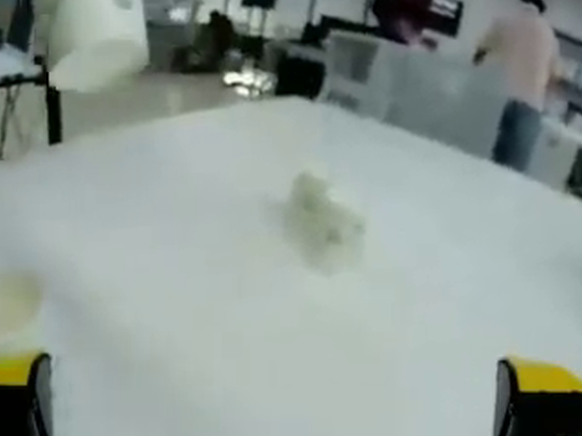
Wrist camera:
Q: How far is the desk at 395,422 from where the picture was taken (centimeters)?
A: 26.1 cm
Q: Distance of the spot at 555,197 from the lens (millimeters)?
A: 839 mm
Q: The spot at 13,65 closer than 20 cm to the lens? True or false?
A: false
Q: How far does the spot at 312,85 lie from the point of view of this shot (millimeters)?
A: 4449 mm
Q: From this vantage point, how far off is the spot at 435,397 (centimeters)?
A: 28.7 cm
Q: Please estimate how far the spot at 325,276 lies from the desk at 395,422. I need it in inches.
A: 7.5 in
